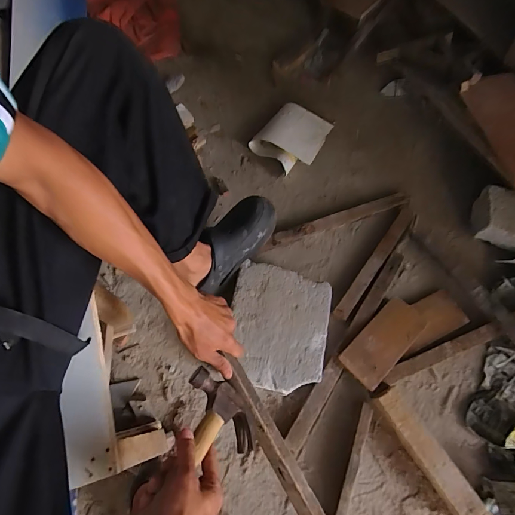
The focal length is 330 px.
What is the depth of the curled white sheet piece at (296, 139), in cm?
93.7
